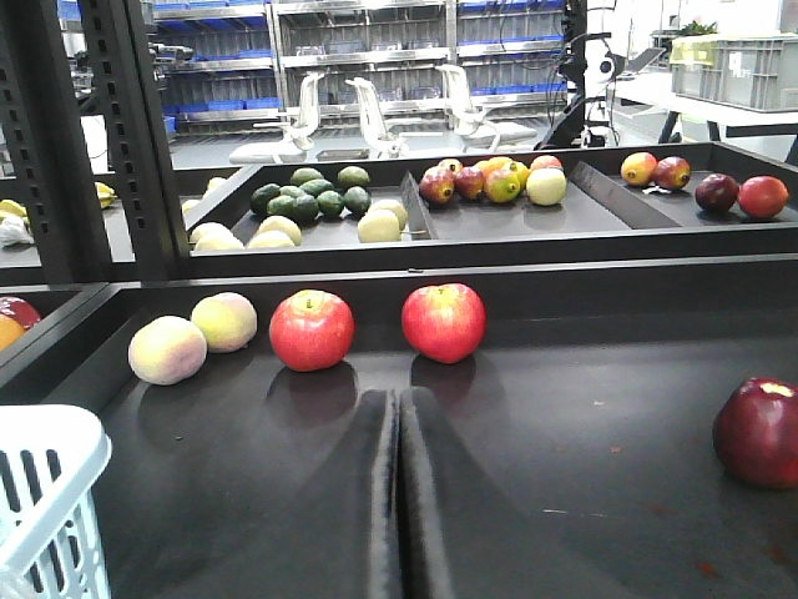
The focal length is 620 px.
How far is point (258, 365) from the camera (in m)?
0.752
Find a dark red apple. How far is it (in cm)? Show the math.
Location: (444, 321)
Edge pixels: (402, 323), (485, 323)
Size in the image = 485 - 402 = 83 px
Physical size ≈ 9.7 cm
Distance from the camera = focal length · physical size / size in the image = 620 · 9.7 / 83 = 72.5 cm
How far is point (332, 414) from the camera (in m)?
0.643
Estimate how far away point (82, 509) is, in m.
0.360
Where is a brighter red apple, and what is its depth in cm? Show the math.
Location: (754, 431)
Edge pixels: (755, 378), (755, 484)
Size in the image = 484 - 378 = 106 px
Physical size ≈ 8.2 cm
Distance from the camera = focal length · physical size / size in the image = 620 · 8.2 / 106 = 48.0 cm
